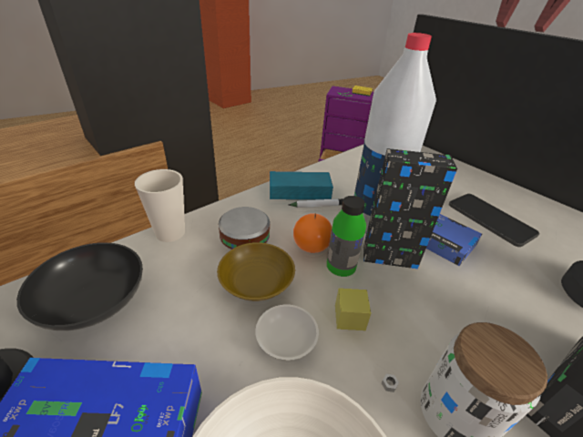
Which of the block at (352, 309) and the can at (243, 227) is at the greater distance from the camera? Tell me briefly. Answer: The can.
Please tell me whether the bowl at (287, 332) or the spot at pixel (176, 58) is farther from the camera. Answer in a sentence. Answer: My answer is the spot at pixel (176, 58).
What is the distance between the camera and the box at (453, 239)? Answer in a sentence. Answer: The box at (453, 239) sits about 563 mm away.
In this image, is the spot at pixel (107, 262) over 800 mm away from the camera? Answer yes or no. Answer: no
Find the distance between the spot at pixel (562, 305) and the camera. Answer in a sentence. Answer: It's roughly 499 mm from the lens.
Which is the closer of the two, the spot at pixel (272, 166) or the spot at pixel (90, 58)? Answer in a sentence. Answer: The spot at pixel (90, 58) is closer.
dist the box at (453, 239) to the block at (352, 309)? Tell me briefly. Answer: Estimated: 249 mm.
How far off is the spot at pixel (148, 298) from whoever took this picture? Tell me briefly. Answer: Estimated at 472 mm.
